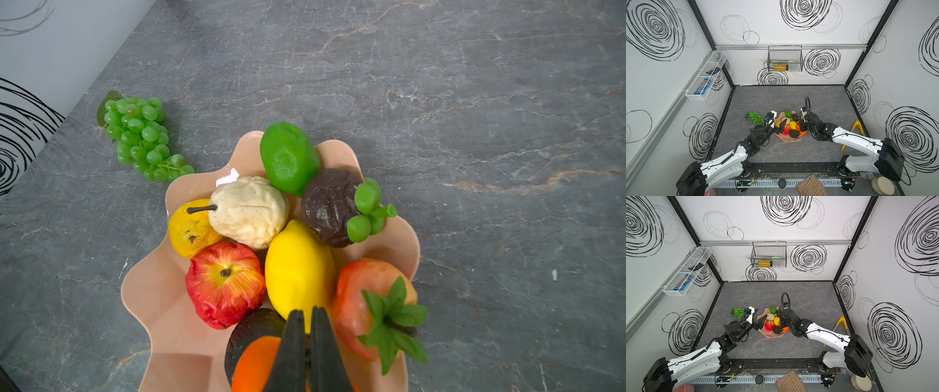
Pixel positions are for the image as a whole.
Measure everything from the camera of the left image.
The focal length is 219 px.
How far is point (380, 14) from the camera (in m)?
0.346
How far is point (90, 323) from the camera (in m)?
0.269
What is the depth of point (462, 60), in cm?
28.4
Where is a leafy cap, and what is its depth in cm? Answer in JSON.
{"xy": [391, 318], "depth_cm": 12.5}
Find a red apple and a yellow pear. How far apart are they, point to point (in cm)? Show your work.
Red apple: at (226, 283), depth ≈ 17.6 cm
Yellow pear: at (189, 232), depth ≈ 18.5 cm
Difference across the image ≈ 5.0 cm
Depth difference = 18.5 - 17.6 = 0.9 cm
Distance = √(difference across the image² + depth difference²) = √(5.0² + 0.9²) = 5.1 cm
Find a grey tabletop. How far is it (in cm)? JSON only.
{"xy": [474, 101], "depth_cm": 26.1}
